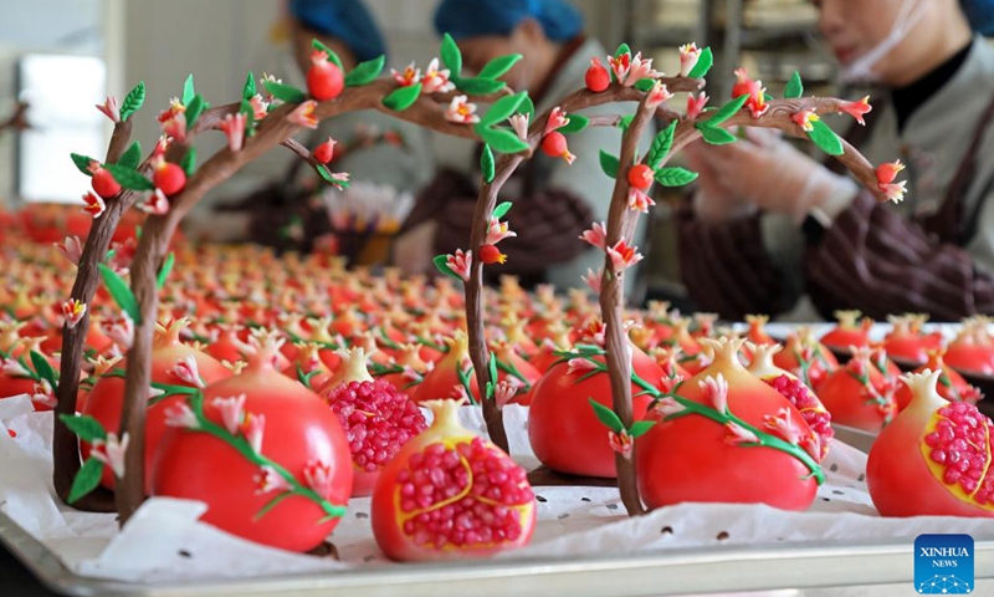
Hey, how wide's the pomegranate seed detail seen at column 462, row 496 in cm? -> 6.0
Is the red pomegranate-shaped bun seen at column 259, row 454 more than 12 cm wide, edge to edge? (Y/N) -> N
